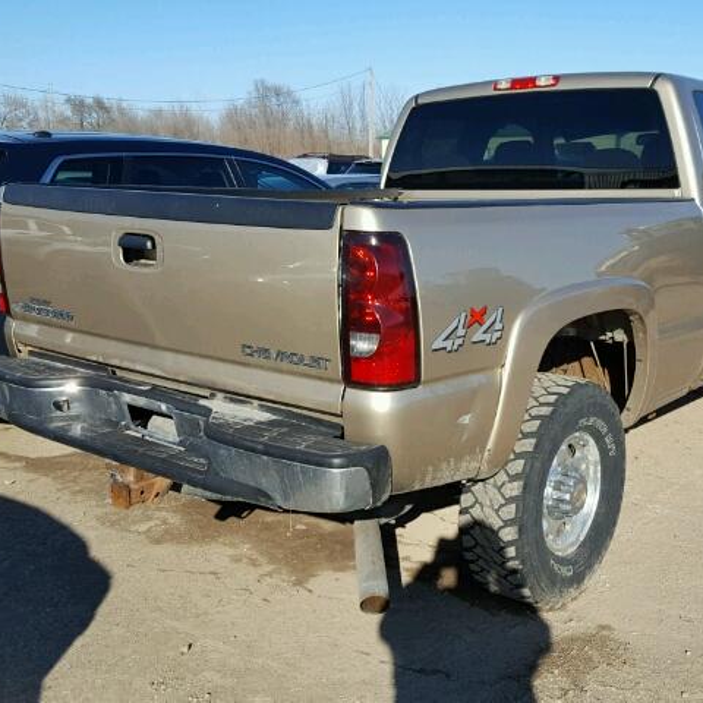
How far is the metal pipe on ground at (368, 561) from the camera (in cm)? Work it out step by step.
Opposite edges: (366, 519), (375, 614)
True size ≈ 31.9 cm
Size in pixels = √((375 - 366)² + (614 - 519)²) = 95 px
Focal length ≈ 880 px
Depth = focal length · true size / size in pixels = 880 · 31.9 / 95 = 295.5 cm
